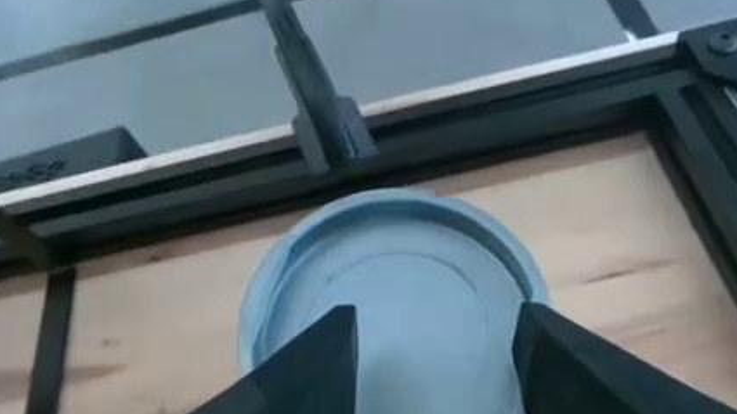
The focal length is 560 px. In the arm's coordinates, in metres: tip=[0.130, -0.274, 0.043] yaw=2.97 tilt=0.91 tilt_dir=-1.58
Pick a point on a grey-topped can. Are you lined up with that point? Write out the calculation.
Grey-topped can: pixel (389, 328)
Where the gripper would land if it went straight down: (443, 332)
Error right in the image ~ -0.010 m
Error up in the image ~ 0.001 m
Image right, in the arm's axes = (cos(yaw), sin(yaw)) = (cos(2.97), sin(2.97)) = (-0.985, 0.171)
Image up, in the arm's axes = (-sin(yaw), cos(yaw)) = (-0.171, -0.985)
Move = error right * image right + error up * image up = -0.010 * (-0.985, 0.171) + 0.001 * (-0.171, -0.985) = (0.010, -0.003) m
Goal = tip + move = (0.130, -0.274) + (0.010, -0.003) = (0.140, -0.277) m
Distance to move = sqrt(0.010**2 + (-0.003)**2) = 0.010 m
Lined up (within 0.02 m)? 0.010 < 0.02, so yes
